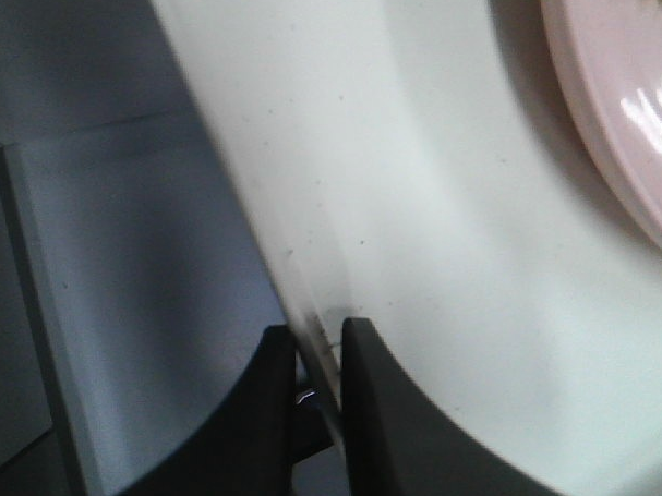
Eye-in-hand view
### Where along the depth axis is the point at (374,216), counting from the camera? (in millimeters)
~145 millimeters

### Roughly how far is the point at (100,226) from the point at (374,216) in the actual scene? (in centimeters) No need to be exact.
~90 centimeters

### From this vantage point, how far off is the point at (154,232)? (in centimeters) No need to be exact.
~96 centimeters

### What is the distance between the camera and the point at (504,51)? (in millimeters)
~159 millimeters

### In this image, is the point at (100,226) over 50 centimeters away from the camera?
yes

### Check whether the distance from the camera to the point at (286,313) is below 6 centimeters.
no

